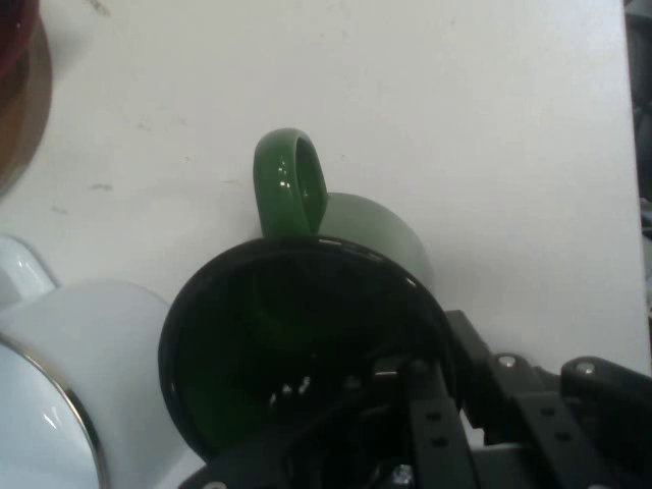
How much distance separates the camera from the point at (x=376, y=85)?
Approx. 26.8 centimeters.
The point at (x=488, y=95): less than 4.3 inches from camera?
No.
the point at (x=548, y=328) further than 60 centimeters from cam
No.
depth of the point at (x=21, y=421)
Approx. 30.7 centimeters.
